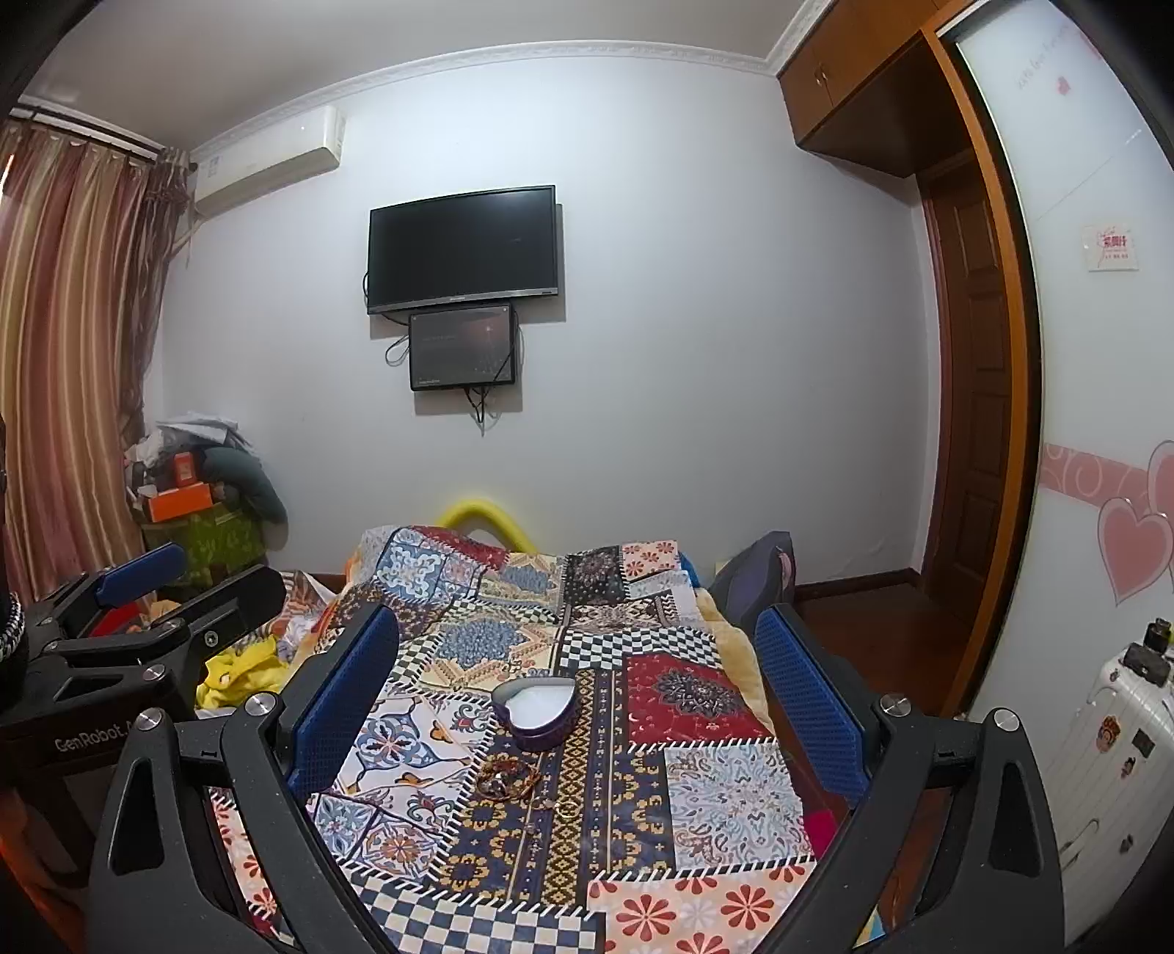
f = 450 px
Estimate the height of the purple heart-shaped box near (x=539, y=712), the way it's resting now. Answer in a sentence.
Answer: It stands 2.3 centimetres high.
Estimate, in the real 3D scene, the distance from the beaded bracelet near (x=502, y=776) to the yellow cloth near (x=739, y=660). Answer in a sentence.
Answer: It's about 44.3 centimetres.
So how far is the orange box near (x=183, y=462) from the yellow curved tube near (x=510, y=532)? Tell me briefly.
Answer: About 133.9 centimetres.
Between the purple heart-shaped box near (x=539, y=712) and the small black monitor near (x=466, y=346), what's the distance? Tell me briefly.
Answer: Just about 135.9 centimetres.
